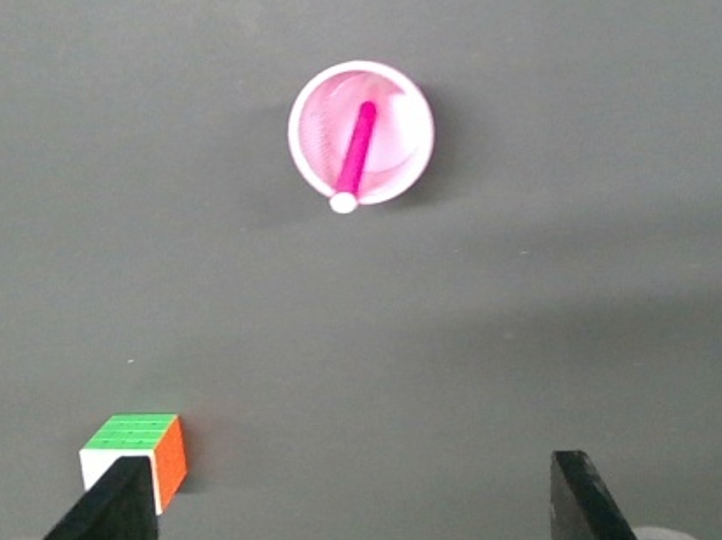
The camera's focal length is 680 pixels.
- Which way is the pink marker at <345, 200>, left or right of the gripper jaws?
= left
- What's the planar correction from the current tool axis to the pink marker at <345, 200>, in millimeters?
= left by 24, then up by 65
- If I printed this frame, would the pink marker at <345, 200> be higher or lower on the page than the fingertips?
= higher
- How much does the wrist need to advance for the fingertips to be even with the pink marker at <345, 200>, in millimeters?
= 268
